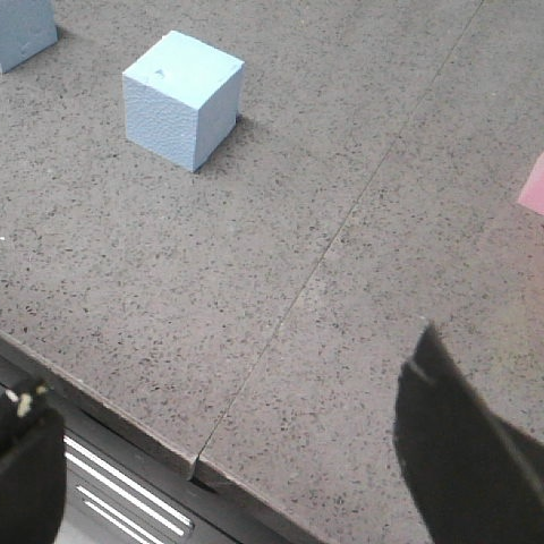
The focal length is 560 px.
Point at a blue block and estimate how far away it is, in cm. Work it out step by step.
Pixel: (180, 87)
Endpoints: (153, 150), (206, 45)
Apparent size = sqrt((206 - 153)^2 + (150 - 45)^2) = 118 px
Actual size: about 8.1 cm
Depth = focal length * actual size / apparent size = 560 * 8.1 / 118 = 38.4 cm
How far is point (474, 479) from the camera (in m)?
0.084
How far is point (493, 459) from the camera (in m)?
0.079
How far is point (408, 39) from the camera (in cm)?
52.4
